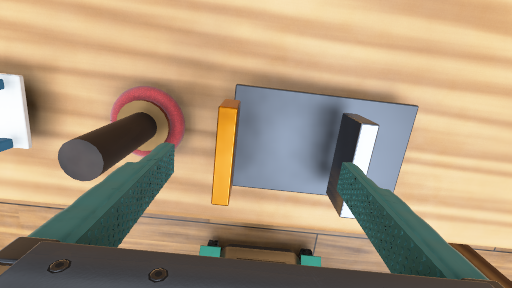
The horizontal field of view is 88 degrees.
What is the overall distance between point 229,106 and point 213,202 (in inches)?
3.82

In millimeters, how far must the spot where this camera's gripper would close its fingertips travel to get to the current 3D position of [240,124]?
123

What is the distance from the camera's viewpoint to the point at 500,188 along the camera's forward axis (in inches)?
15.45

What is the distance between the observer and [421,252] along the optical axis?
108mm

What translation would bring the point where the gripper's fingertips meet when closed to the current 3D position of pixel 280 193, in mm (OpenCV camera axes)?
(35, 55, 185)

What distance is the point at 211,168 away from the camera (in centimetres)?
38.1

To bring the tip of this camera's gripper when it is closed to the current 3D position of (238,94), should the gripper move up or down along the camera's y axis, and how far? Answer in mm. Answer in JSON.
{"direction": "up", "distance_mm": 76}

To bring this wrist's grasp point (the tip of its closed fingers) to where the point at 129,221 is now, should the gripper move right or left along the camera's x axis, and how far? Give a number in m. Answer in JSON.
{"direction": "left", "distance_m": 0.064}

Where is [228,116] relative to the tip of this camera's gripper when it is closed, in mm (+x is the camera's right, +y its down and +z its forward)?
(-26, -43, 33)

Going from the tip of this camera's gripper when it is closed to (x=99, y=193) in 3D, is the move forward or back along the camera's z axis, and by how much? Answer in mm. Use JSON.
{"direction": "back", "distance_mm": 88}

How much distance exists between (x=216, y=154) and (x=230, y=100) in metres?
0.064

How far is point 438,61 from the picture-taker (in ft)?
1.116

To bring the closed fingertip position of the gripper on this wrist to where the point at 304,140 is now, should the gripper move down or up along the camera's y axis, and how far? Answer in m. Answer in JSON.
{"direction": "up", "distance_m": 0.022}

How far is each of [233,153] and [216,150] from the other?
1.6 cm

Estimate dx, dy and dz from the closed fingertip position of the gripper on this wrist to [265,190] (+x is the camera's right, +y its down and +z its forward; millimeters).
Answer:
(13, 50, 184)

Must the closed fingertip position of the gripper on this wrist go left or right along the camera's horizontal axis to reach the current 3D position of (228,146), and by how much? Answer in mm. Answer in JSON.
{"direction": "left", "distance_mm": 27}

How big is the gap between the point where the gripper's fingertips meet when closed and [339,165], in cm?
11.9

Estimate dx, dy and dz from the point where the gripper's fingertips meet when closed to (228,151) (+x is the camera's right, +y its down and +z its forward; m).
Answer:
(-0.027, -0.011, 0.042)

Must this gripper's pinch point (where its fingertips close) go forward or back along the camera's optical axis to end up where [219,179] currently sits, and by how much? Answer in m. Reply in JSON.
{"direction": "forward", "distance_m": 0.051}

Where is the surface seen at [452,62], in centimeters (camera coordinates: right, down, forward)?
(25.2, -10.4, 34.1)
